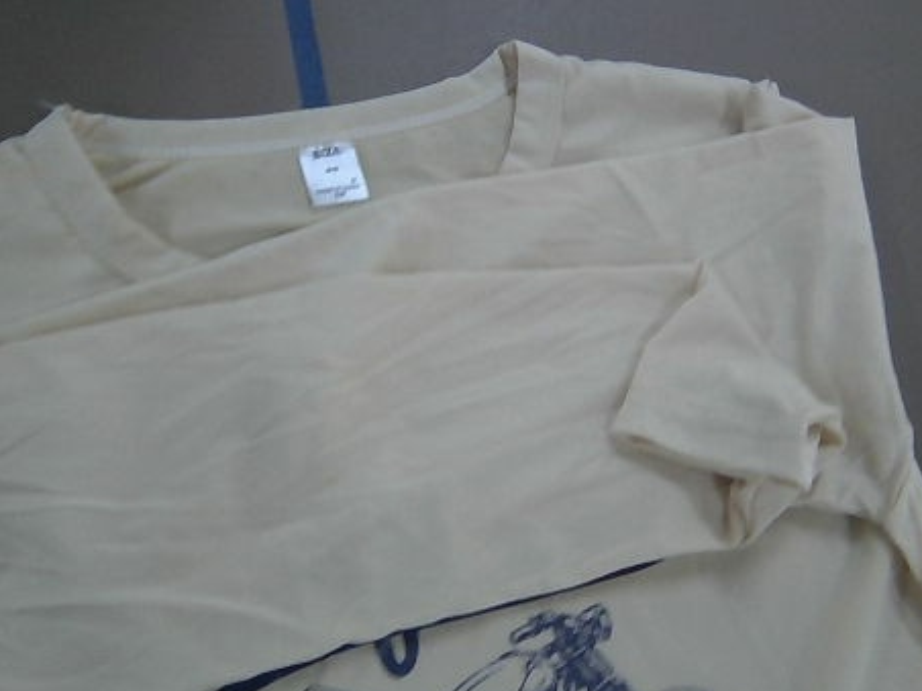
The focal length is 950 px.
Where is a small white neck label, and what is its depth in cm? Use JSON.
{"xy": [335, 178], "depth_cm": 35.0}
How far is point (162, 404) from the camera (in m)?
0.31
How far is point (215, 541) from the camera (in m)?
0.30
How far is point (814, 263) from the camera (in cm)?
37.4
